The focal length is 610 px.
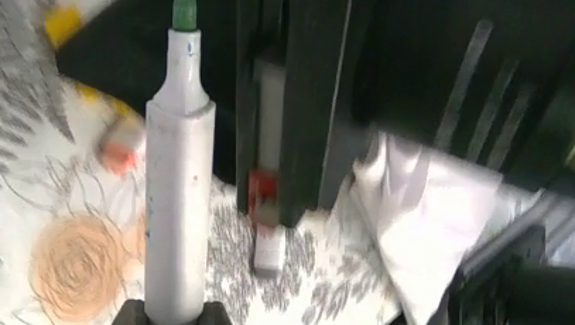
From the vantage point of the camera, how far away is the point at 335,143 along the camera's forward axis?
0.424ft

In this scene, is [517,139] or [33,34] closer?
[517,139]

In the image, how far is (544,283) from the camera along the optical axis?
19.99 inches

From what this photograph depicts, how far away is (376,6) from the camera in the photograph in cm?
11.7

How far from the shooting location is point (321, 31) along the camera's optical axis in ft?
0.356

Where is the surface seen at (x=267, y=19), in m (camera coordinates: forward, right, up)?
(0.124, -0.004, 0.028)

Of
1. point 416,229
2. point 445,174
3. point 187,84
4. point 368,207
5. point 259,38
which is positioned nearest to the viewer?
point 187,84

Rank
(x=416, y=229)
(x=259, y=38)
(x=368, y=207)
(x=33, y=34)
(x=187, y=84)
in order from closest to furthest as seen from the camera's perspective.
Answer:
(x=187, y=84) → (x=259, y=38) → (x=33, y=34) → (x=368, y=207) → (x=416, y=229)

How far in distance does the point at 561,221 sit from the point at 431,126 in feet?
2.027

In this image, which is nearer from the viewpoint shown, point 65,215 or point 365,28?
point 365,28

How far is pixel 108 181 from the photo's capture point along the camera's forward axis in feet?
0.698

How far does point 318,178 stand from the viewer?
0.430 feet

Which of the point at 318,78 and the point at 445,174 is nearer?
the point at 318,78

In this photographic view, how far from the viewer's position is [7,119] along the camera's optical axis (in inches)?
7.11

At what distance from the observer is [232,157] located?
16.3 centimetres

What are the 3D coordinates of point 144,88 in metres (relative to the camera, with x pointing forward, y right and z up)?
(0.176, -0.042, 0.022)

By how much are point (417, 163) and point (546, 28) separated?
0.725 ft

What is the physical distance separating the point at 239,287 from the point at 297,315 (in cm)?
5.1

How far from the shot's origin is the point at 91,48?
0.180 meters

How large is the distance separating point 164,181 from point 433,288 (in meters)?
0.314

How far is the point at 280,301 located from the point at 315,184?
0.179 metres

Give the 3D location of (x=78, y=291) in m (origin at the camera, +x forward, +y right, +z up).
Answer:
(0.202, -0.073, -0.045)

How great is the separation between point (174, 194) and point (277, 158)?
34 mm
